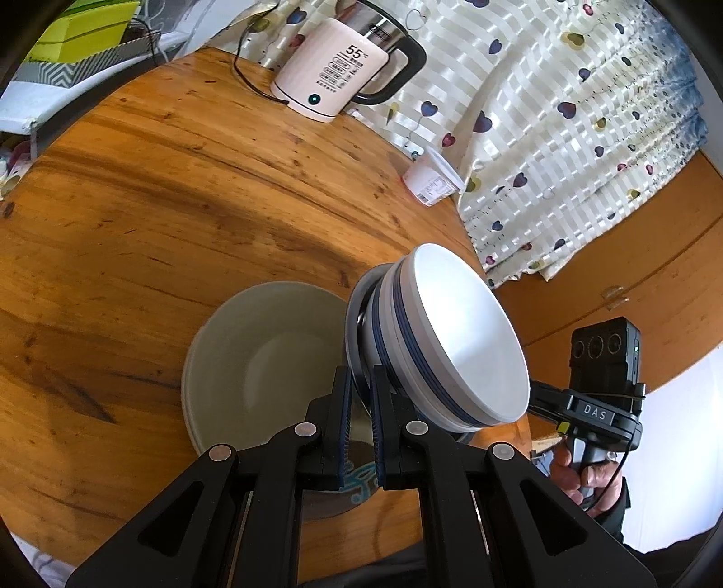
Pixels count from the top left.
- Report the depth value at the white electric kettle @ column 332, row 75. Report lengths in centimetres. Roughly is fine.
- 34 centimetres
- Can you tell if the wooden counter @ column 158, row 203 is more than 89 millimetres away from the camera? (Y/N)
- Y
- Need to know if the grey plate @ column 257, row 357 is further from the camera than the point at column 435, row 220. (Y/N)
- N
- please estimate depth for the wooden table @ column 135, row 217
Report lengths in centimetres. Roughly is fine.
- 15 centimetres
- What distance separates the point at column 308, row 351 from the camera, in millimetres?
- 175 millimetres
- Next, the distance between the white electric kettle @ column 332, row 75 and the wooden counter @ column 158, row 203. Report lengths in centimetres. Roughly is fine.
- 35 centimetres
